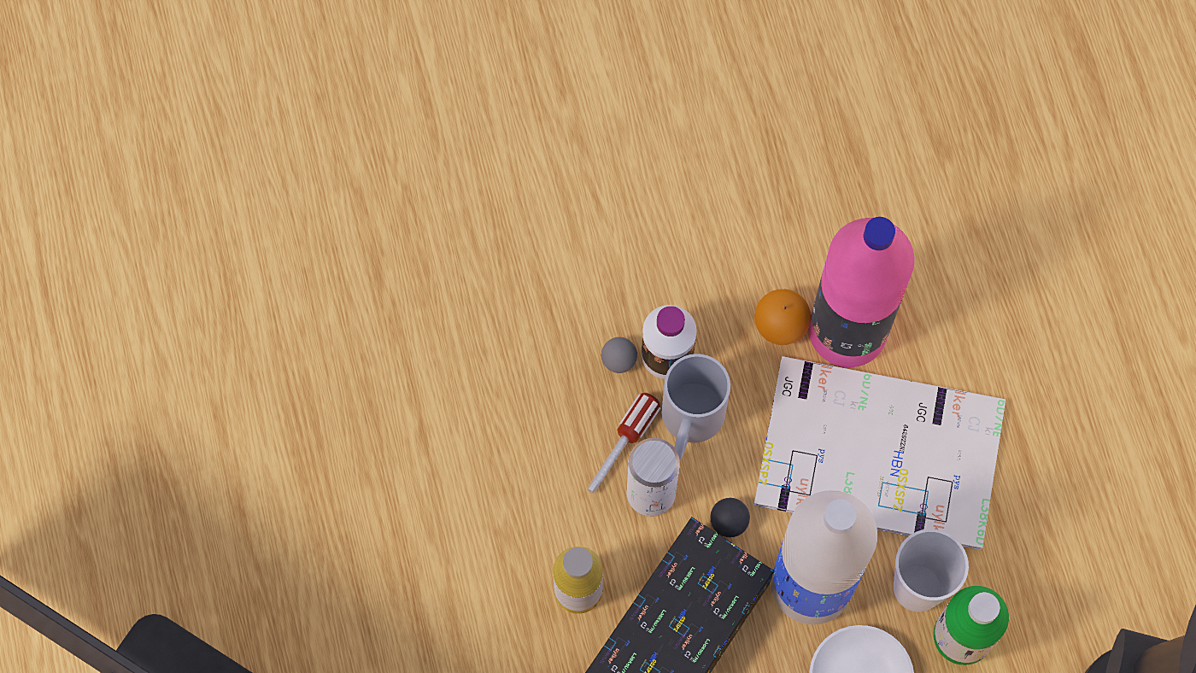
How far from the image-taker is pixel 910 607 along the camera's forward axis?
254.3cm

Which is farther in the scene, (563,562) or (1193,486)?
(1193,486)

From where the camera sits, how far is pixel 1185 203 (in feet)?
8.88

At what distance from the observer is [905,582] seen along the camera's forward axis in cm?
256.7

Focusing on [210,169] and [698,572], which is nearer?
[698,572]

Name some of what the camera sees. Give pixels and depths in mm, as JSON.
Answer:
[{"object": "bottle", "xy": [823, 556], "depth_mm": 2317}]

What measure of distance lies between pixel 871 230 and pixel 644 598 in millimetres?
458

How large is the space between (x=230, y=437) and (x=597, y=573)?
1.477 feet

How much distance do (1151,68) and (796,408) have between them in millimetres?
588

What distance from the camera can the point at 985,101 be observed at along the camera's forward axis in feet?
9.01

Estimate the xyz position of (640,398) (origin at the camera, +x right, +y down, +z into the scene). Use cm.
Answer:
(4.6, 6.7, 261.1)

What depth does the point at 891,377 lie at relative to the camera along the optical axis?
8.671 ft

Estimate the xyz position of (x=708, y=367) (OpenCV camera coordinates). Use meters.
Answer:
(0.119, 0.033, 2.571)

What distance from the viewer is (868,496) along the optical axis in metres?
2.59

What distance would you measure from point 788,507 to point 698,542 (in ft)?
0.41

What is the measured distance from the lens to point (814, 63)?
2760mm

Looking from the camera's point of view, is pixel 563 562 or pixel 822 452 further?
pixel 822 452

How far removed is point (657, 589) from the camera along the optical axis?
250.1 centimetres
